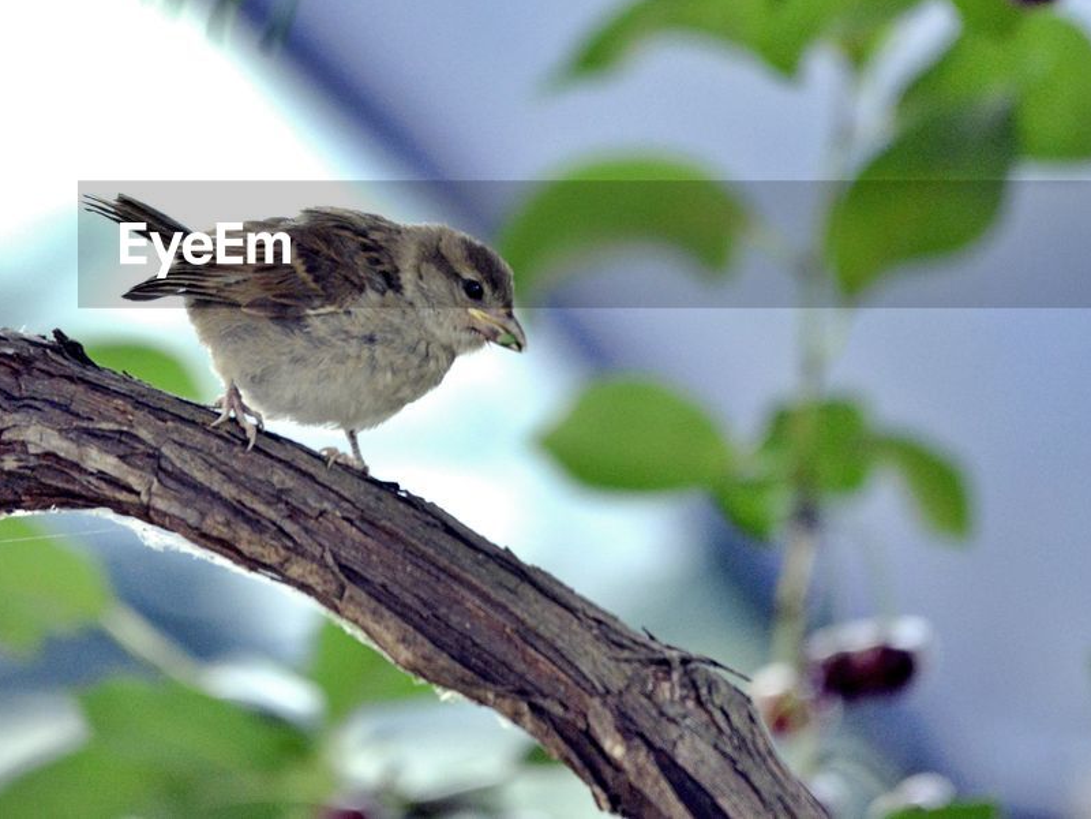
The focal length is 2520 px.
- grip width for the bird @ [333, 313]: 72 mm
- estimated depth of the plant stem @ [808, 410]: 817 mm
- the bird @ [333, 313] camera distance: 710 mm
